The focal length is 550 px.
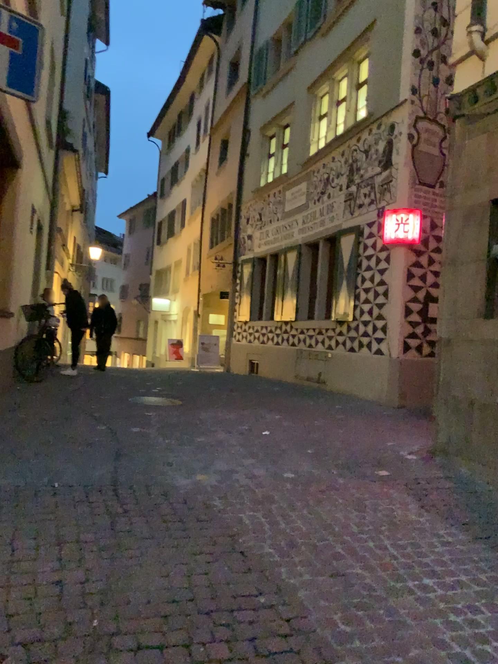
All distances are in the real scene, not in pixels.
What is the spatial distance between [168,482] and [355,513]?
1.32 metres

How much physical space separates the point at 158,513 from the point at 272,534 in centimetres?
70

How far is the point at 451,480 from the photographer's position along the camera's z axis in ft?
15.4

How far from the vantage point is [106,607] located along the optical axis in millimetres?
2305

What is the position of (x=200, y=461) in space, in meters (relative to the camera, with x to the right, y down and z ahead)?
(-0.40, 1.14, 4.57)

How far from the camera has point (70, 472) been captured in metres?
3.87

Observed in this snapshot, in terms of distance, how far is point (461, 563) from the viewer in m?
3.10

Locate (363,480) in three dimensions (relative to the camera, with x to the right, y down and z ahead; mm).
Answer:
(943, 1271, 4504)

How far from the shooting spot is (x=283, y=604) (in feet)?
8.27

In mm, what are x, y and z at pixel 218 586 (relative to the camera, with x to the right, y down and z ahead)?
(-143, 1237, 2602)

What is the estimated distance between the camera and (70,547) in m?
2.78

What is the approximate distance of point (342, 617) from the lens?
97.5 inches

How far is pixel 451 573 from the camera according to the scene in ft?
9.73

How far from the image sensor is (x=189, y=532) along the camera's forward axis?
125 inches
